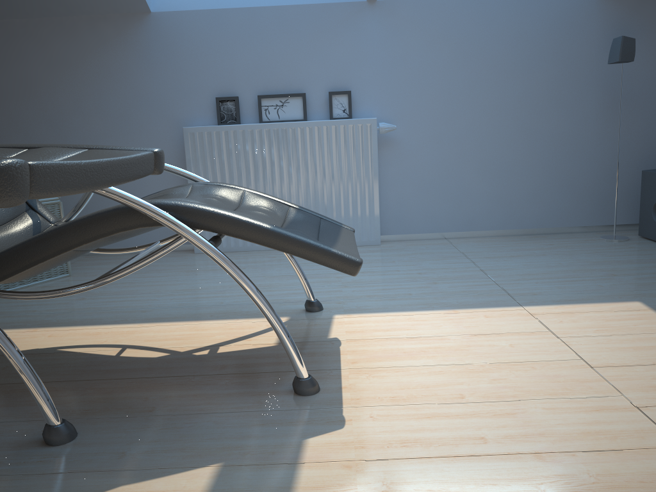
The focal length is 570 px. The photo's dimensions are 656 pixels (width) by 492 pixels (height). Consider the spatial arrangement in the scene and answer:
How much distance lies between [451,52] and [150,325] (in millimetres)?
2474

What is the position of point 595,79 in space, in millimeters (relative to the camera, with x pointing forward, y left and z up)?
(3562, -1677, 1046)

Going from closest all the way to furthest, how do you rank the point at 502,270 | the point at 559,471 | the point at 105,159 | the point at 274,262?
the point at 105,159
the point at 559,471
the point at 502,270
the point at 274,262

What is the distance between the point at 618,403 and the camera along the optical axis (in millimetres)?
1440

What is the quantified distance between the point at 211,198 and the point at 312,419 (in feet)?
2.77

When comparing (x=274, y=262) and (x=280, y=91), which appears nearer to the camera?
(x=274, y=262)

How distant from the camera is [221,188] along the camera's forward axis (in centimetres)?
207

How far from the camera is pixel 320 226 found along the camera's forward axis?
6.70 ft

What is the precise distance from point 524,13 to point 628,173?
122 cm

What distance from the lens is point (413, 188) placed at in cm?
370

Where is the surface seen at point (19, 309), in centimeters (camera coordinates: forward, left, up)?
(256, 139, -29)

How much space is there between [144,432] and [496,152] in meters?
2.92

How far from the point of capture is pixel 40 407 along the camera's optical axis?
1.37m

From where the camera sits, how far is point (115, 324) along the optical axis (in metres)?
2.28

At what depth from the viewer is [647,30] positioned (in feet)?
11.5

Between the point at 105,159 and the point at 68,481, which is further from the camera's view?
the point at 68,481

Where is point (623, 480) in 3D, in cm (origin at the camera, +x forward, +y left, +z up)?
(113, -59, -47)

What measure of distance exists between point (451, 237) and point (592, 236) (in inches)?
34.4

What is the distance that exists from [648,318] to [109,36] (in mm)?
3307

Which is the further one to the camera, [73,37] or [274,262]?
[73,37]

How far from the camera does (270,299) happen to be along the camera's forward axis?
253cm

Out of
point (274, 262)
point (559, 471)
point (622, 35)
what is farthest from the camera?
point (622, 35)

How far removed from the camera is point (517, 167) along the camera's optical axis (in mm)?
3667
